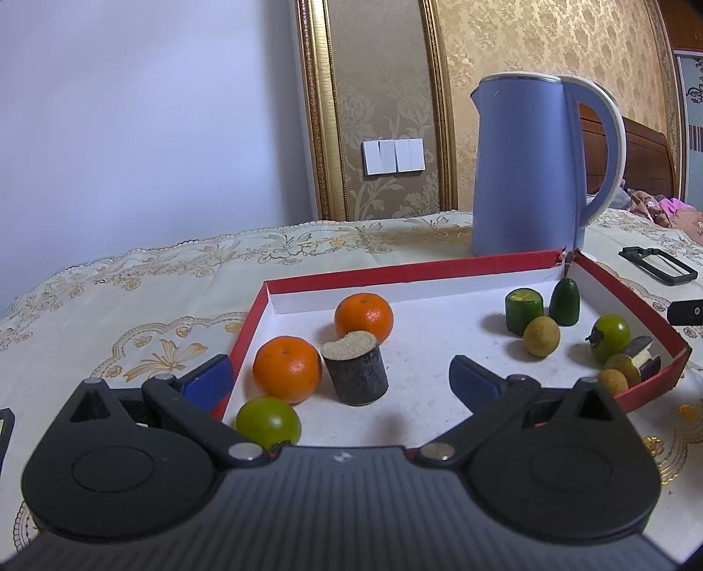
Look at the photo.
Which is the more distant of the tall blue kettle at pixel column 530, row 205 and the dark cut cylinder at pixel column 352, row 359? The tall blue kettle is further.
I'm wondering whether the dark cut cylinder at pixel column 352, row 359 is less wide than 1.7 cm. nope
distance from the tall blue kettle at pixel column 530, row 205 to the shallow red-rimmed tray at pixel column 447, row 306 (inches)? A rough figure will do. Best guess: 6 in.
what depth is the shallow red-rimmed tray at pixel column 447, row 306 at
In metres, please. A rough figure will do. About 0.28 m.
